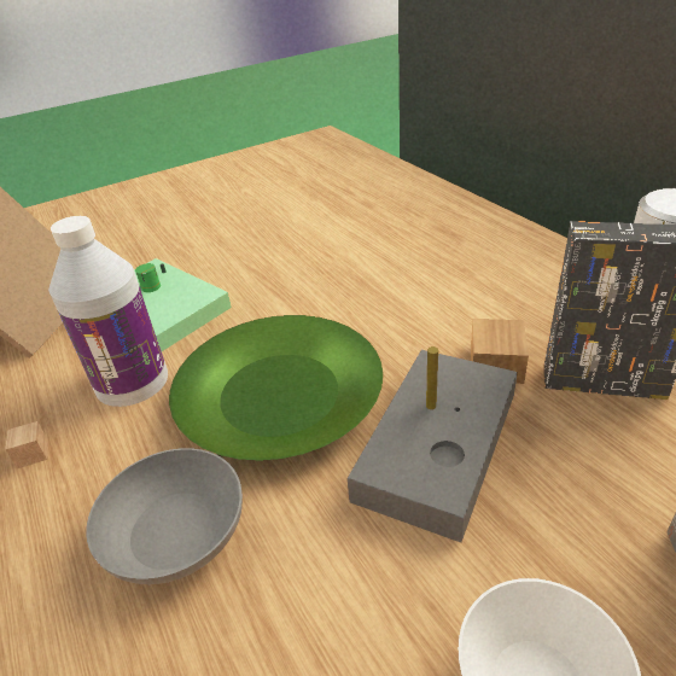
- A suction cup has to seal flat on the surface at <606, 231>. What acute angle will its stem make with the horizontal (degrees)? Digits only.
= 90
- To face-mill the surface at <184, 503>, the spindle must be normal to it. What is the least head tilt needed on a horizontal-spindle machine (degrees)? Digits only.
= 90
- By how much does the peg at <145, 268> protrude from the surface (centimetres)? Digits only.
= 2.5
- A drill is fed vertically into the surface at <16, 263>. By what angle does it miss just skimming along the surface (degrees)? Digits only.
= 36
